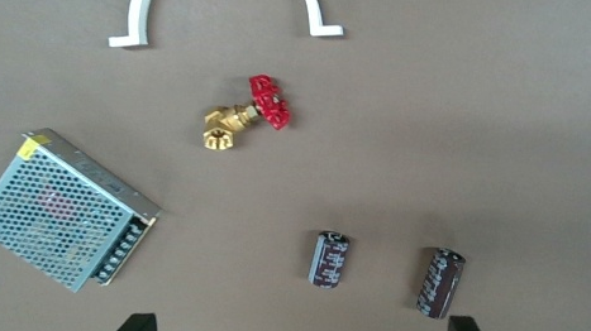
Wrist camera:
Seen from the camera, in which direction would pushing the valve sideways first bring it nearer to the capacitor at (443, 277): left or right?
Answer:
right
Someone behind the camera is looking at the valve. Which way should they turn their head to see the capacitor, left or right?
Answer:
right
